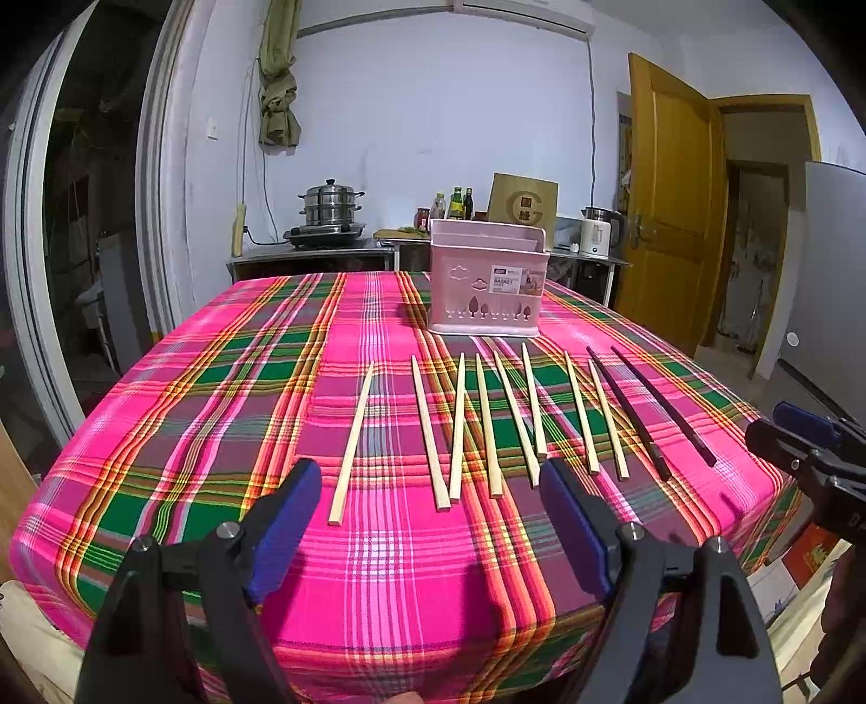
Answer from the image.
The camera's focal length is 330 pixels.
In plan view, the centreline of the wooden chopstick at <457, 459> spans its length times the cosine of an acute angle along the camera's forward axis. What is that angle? about 4°
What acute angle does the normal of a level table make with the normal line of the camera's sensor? about 65°
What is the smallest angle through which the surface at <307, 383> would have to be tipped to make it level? about 0°
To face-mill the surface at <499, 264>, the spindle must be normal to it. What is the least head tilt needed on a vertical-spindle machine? about 90°
